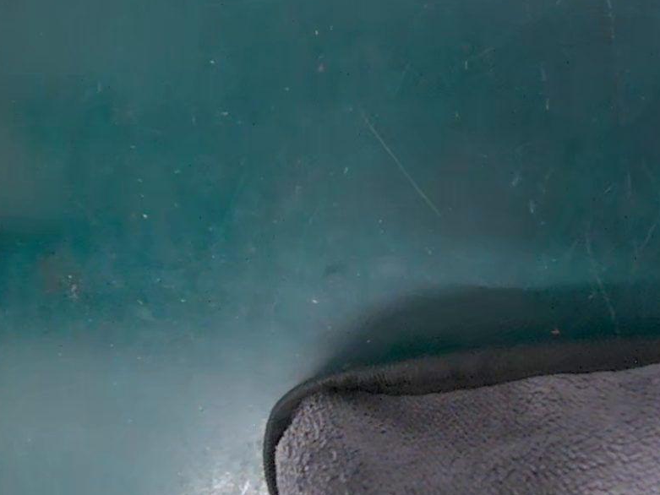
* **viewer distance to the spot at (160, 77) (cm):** 22.9
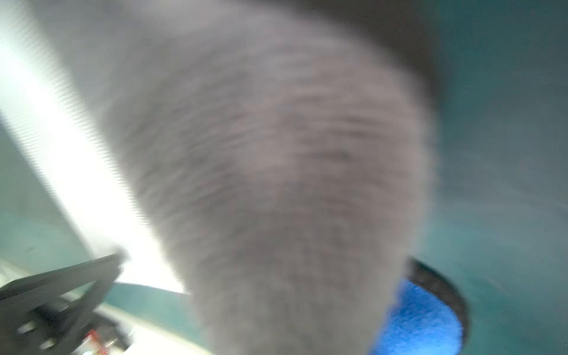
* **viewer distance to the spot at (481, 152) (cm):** 8.7
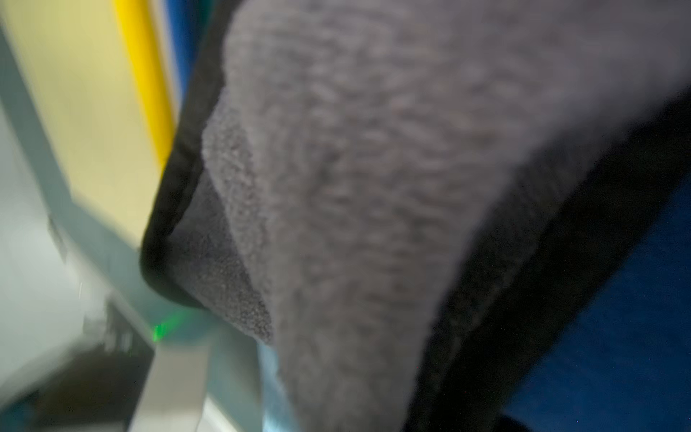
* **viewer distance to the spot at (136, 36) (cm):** 8.8
